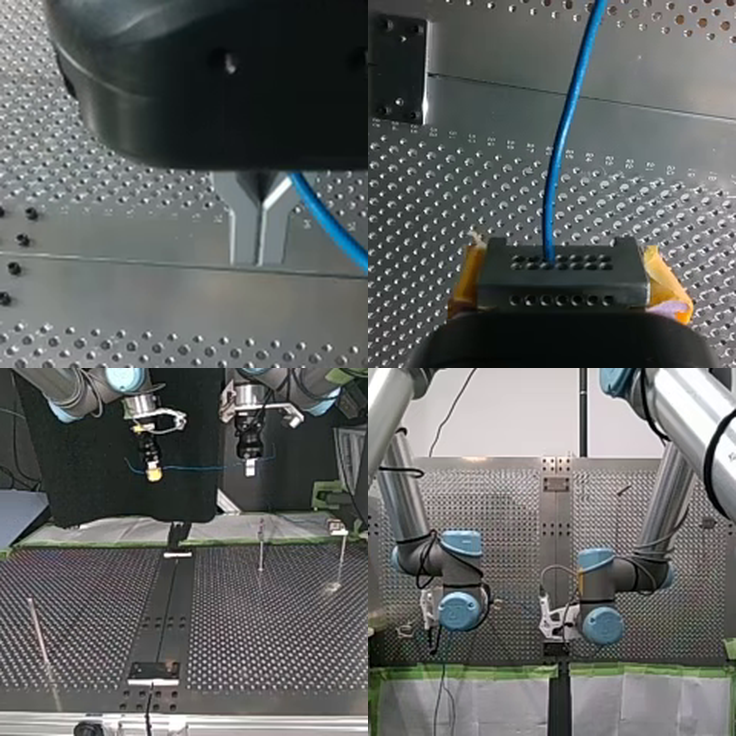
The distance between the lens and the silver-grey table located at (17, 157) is 632mm.
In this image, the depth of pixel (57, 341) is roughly 495mm.
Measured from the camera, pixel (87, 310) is 511mm away.
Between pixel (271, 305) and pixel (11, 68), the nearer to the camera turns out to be pixel (271, 305).
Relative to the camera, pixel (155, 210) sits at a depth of 584mm.
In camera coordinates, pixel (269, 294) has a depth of 519mm.
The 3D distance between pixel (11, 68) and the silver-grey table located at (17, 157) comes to 144mm.
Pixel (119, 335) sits 498mm from the camera.
